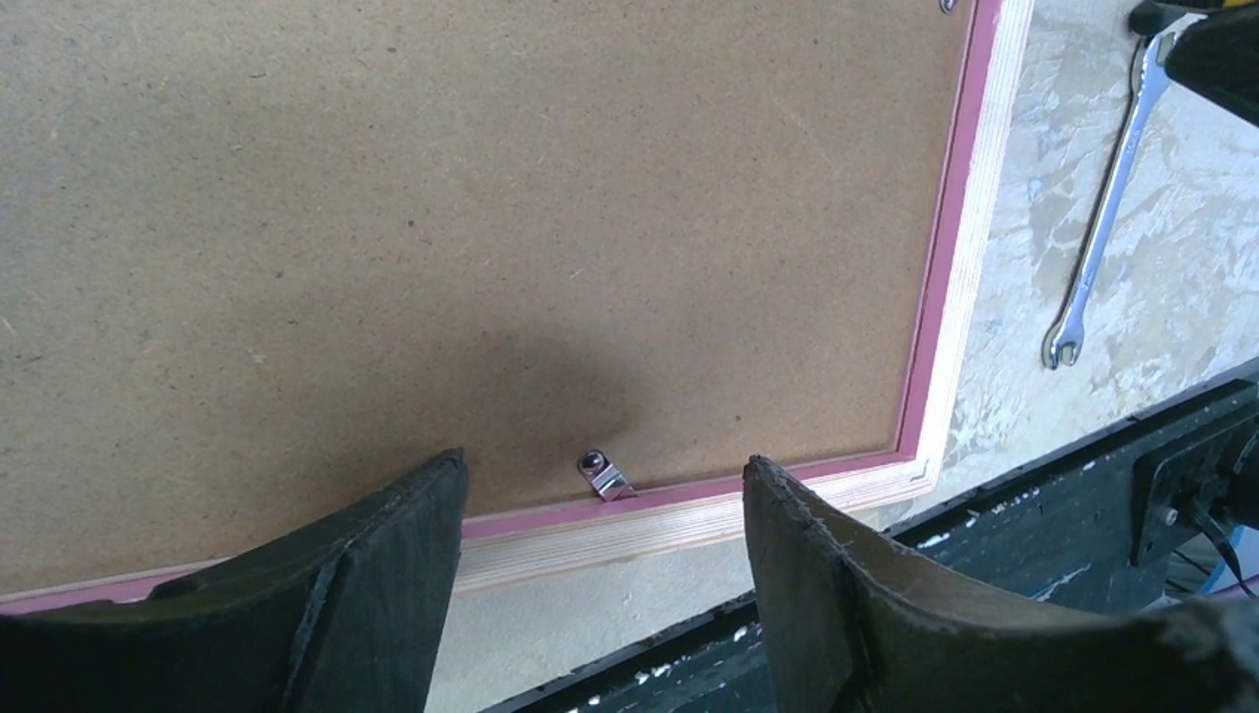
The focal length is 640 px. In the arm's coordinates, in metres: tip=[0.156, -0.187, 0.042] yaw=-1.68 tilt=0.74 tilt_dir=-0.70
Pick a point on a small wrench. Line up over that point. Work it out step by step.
Small wrench: pixel (1063, 340)
Spot straight below the gripper: (578, 443)
Gap right in the picture: about 0.224 m
Gap up in the picture: about 0.004 m
Picture right, in the arm's axes = (cos(yaw), sin(yaw)) = (cos(-1.68), sin(-1.68)) = (-0.109, -0.994)
Picture up, in the arm's axes = (-sin(yaw), cos(yaw)) = (0.994, -0.109)
Move = gap right * picture right + gap up * picture up = 0.224 * (-0.109, -0.994) + 0.004 * (0.994, -0.109) = (-0.020, -0.223) m
Goal = tip + move = (0.156, -0.187) + (-0.020, -0.223) = (0.136, -0.410) m
Length of the move = sqrt((-0.020)^2 + (-0.223)^2) = 0.224 m
Already lined up (within 0.02 m)? 0.224 >= 0.02, so no
